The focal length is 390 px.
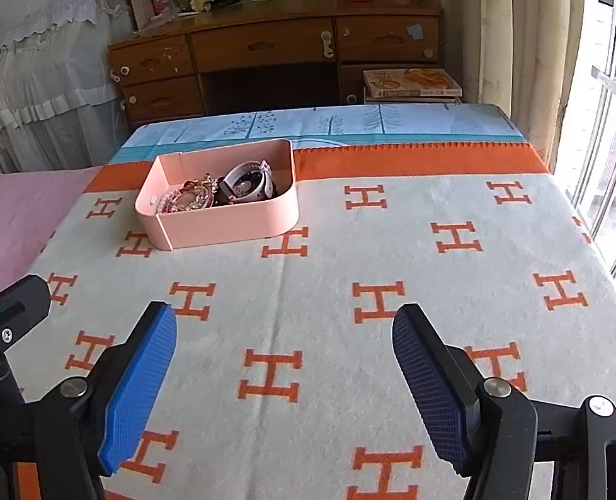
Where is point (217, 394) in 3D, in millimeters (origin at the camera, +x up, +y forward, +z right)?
(-114, 281, -68)

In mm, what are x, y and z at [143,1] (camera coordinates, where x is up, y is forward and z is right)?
(1059, 1299, -699)

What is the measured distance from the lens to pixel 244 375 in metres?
0.292

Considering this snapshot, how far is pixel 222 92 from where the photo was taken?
4.486ft

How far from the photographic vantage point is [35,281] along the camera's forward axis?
0.127m

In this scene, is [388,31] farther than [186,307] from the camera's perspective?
Yes

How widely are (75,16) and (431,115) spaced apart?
1.398m

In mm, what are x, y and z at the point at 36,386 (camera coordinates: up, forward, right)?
(-137, 284, -253)

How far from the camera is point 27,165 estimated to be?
1.407 metres

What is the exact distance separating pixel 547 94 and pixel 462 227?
320 millimetres

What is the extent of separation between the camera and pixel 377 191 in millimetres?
442

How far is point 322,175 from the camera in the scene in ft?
1.567

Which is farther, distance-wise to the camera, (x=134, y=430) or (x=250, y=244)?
(x=250, y=244)

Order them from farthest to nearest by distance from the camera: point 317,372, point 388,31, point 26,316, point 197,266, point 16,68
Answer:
point 16,68
point 388,31
point 197,266
point 317,372
point 26,316

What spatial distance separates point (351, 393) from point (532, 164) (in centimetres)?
38.9

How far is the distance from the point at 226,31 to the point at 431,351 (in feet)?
4.232

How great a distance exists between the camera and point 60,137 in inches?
52.95

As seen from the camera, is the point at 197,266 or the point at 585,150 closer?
the point at 197,266

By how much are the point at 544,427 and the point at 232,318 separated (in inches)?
11.46

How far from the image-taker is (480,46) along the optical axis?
0.825 m

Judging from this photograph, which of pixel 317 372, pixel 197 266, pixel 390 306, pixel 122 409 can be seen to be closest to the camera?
pixel 122 409

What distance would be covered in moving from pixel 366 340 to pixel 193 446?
0.518ft

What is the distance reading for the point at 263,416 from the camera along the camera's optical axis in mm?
266
